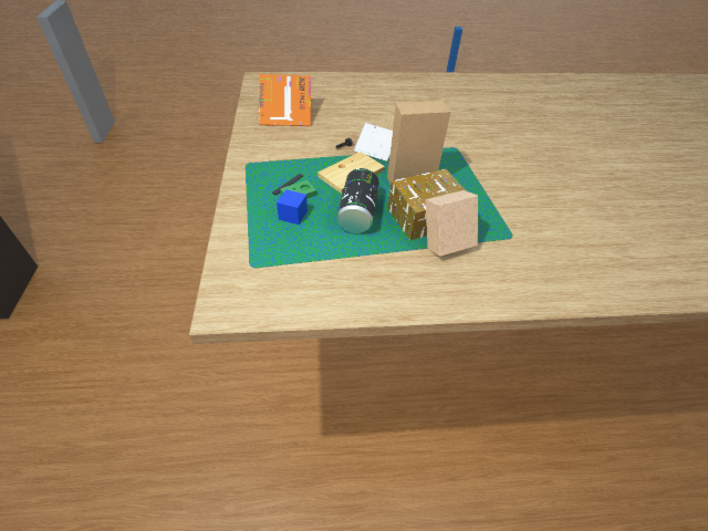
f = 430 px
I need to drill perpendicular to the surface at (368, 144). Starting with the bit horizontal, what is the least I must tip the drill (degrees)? 54 degrees.
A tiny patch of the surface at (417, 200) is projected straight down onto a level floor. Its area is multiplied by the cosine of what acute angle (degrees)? 0 degrees.
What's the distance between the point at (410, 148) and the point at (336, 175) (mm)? 165mm.
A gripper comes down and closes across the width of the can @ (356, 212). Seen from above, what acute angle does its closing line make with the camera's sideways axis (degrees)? 5 degrees.
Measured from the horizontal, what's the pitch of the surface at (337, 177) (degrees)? 1 degree.
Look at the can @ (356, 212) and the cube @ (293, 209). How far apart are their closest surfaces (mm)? 65mm.
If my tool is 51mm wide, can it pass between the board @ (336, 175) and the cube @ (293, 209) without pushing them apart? Yes.
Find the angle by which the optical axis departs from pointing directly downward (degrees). 43 degrees.
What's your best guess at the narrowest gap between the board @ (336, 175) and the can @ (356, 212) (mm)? 10mm.
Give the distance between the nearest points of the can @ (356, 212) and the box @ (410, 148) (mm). 41mm.
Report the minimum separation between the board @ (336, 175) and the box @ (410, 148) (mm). 21mm.
